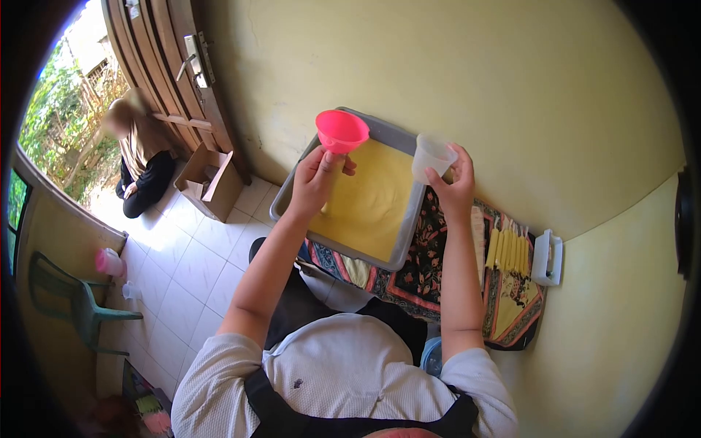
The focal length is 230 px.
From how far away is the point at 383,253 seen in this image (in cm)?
53.7

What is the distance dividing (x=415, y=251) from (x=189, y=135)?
53.48 inches

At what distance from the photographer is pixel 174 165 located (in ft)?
4.26

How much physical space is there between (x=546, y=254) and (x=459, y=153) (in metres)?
0.61

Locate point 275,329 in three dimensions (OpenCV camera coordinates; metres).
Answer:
(-0.211, 0.299, 0.545)

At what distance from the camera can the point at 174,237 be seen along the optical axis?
1135mm

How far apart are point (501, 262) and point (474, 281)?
33.0 cm

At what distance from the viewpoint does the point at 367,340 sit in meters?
0.42

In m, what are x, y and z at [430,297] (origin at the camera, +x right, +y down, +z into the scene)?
(0.216, 0.209, 0.564)

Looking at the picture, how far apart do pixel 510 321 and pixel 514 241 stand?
0.949 ft

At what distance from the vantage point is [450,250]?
437 mm

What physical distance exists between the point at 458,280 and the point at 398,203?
0.836ft

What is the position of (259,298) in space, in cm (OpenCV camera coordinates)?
(-17.8, 15.0, 39.1)

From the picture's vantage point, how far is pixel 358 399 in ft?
0.73

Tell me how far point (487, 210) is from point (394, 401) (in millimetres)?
696

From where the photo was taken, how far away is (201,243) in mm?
1145

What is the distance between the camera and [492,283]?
2.008ft

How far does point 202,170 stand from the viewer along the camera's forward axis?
1046mm

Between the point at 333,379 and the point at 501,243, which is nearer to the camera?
the point at 333,379
